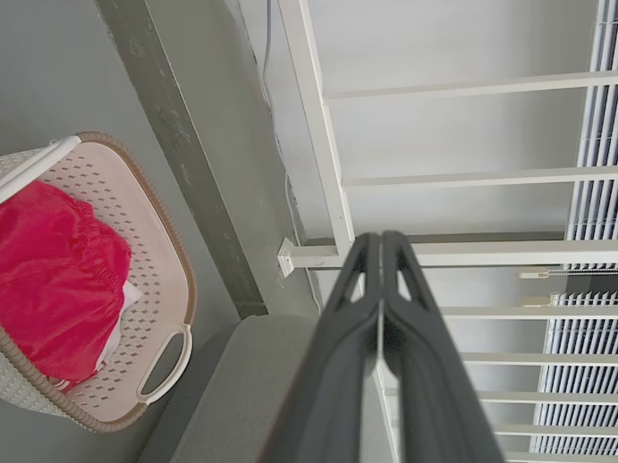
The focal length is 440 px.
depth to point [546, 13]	0.82 m.
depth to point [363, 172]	1.15 m.
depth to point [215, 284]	0.93 m.
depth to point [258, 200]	0.97 m.
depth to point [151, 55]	0.68 m.
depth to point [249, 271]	0.93 m.
